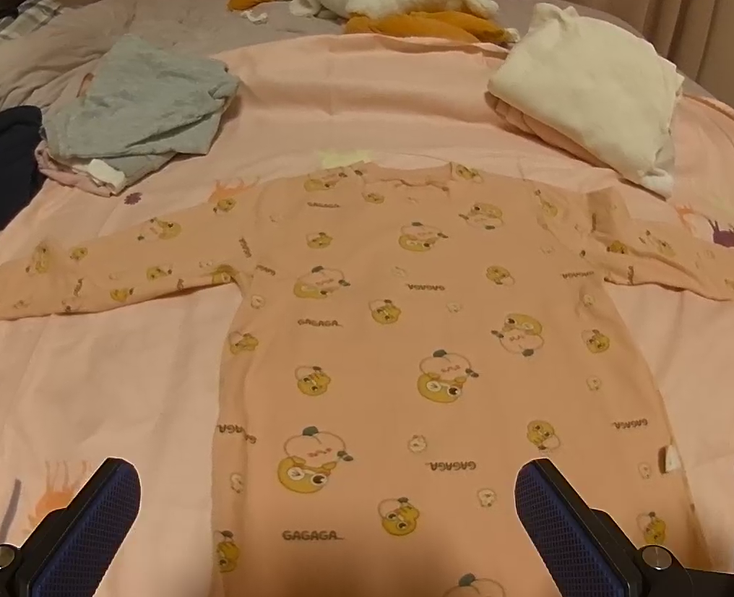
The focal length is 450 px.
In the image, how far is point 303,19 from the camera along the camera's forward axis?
0.84 m

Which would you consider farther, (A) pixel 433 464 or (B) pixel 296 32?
(B) pixel 296 32

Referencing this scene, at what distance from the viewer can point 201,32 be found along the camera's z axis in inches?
32.06

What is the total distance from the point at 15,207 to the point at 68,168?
9.3cm

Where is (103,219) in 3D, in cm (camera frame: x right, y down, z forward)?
(-30.8, -10.0, 45.5)

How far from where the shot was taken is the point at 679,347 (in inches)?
13.59

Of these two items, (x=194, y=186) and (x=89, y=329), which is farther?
(x=194, y=186)

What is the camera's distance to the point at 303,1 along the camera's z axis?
87.8cm

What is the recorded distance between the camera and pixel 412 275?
395 mm

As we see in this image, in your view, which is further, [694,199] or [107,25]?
[107,25]

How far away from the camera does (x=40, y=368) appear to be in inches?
12.31

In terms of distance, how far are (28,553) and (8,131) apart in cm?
65.6

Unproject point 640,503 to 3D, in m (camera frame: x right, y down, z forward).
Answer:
(0.201, 0.140, 0.251)

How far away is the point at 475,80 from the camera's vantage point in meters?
0.60

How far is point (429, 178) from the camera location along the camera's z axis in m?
0.50

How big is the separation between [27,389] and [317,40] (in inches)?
23.87

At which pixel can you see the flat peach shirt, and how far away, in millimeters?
(427, 389), 314 millimeters

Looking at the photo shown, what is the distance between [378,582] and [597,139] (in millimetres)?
571
